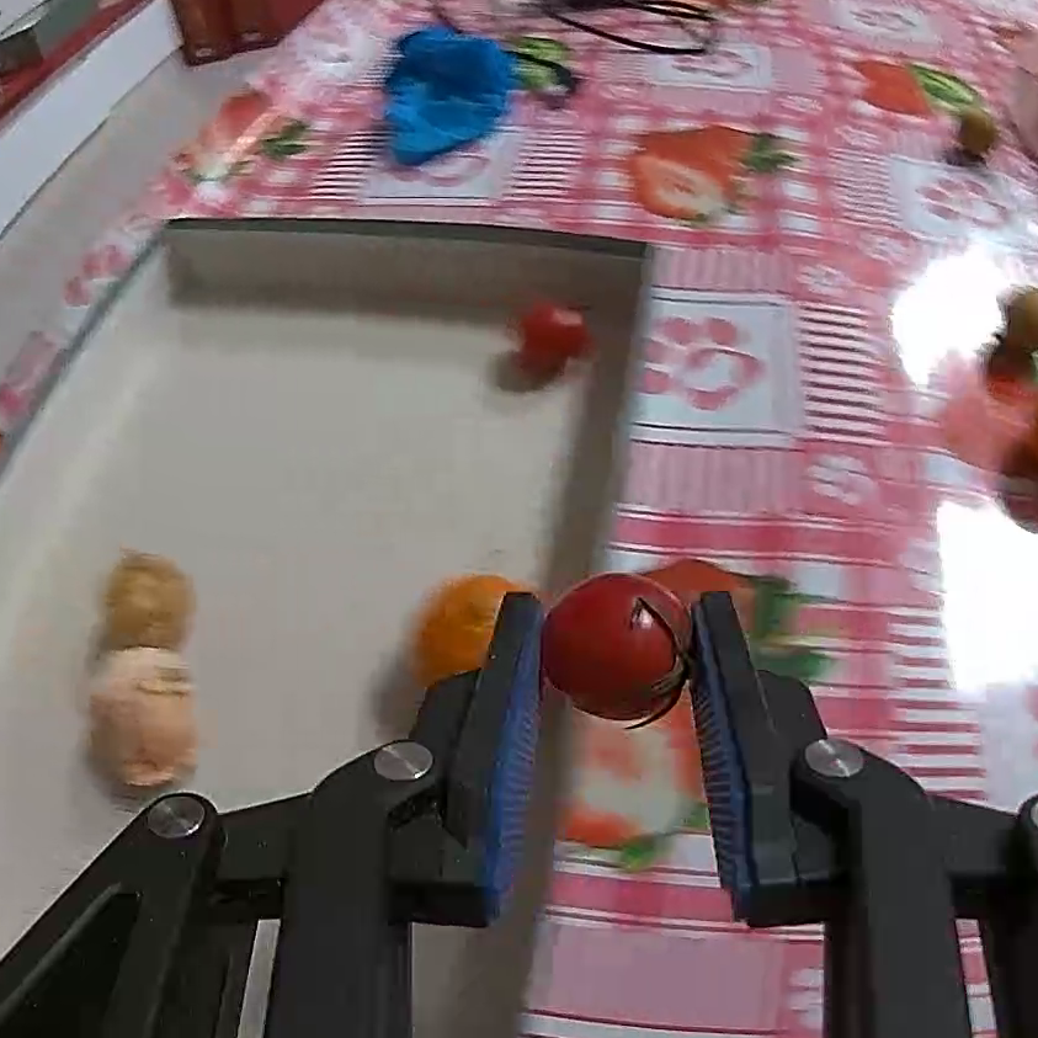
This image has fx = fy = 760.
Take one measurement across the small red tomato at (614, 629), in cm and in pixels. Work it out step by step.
Actual size ≈ 2.3 cm
Edges: (607, 719), (620, 574)
Apparent size = √((620 − 607)² + (719 − 574)²) = 146 px
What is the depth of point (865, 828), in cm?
6.4
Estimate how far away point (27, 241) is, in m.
1.242
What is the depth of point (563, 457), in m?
0.233
